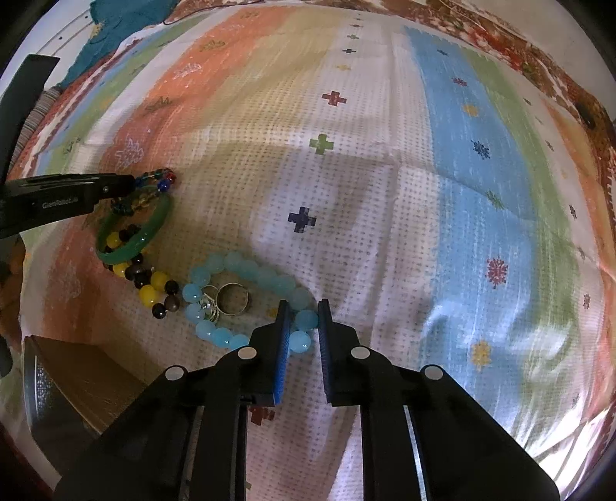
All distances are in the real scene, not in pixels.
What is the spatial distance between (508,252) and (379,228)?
111 mm

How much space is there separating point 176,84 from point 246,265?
0.240 metres

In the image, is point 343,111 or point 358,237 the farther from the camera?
point 343,111

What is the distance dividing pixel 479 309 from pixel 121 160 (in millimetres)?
321

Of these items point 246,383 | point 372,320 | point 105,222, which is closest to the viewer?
point 246,383

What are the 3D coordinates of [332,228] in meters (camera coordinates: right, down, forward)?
(0.014, -0.014, 0.136)

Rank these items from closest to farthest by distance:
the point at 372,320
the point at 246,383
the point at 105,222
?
the point at 246,383, the point at 372,320, the point at 105,222

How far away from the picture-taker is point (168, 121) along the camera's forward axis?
17.2 centimetres

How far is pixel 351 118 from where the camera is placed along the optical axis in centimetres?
16.1

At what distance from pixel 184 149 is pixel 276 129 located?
0.077m

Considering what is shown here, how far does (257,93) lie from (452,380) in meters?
0.235

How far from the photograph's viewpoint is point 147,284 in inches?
4.95

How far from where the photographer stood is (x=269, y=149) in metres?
0.153

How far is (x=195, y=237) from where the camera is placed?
0.139 m

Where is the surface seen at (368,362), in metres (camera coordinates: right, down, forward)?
(0.021, 0.037, 0.072)

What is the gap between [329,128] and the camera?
0.156m

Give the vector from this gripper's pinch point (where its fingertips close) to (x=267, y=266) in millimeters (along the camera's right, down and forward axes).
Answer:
(-24, -29, 2)

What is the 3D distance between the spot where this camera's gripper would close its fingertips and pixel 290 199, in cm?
7.1

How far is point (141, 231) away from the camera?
130 millimetres

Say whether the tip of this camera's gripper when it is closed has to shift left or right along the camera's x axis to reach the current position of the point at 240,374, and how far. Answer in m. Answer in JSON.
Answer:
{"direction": "left", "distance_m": 0.023}

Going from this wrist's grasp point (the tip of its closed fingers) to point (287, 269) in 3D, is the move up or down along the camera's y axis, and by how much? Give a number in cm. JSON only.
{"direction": "up", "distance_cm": 2.7}

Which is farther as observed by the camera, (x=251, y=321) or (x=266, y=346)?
(x=251, y=321)

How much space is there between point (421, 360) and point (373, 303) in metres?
0.046

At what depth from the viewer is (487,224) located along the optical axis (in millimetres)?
137

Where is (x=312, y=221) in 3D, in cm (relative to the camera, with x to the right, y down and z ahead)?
(0.3, -1.8, 13.7)

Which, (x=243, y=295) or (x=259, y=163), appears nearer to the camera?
(x=243, y=295)

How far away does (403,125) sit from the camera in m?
0.159
